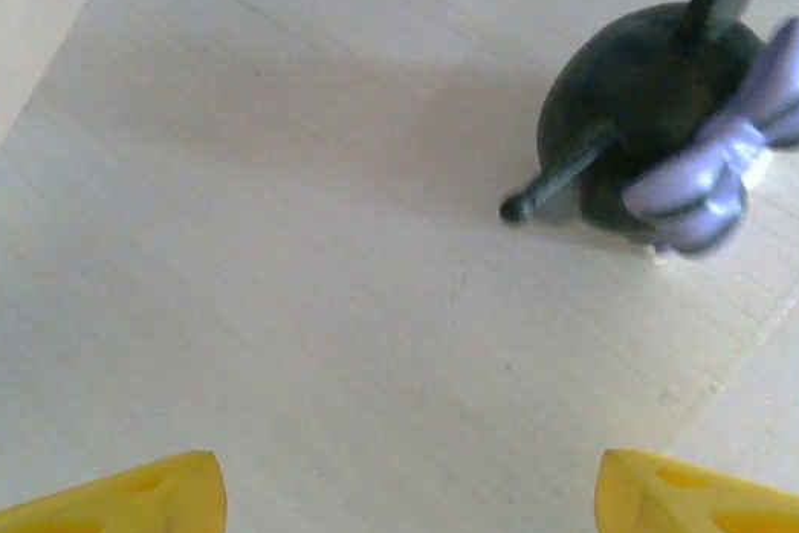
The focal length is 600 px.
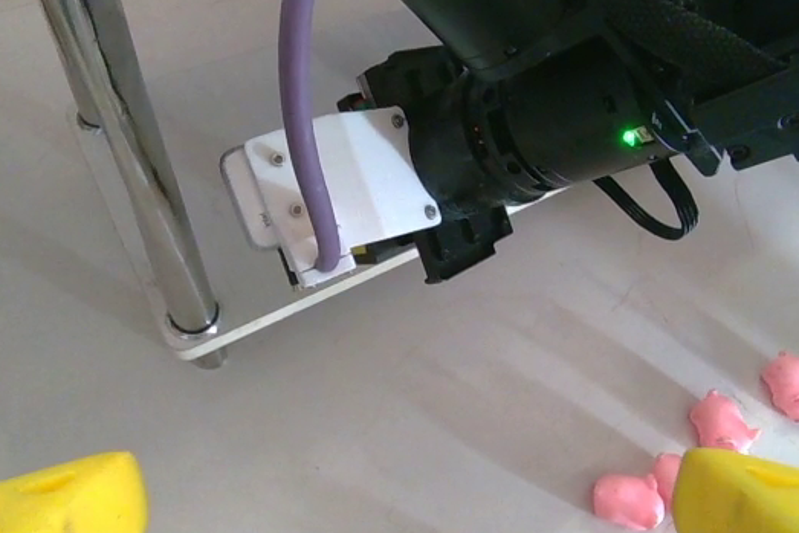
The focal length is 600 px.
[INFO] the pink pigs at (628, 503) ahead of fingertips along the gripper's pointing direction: 196 mm
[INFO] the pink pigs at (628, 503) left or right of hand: Right
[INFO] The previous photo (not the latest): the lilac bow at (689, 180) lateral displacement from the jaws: Right: 34 mm
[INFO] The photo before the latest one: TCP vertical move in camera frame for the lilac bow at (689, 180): Up
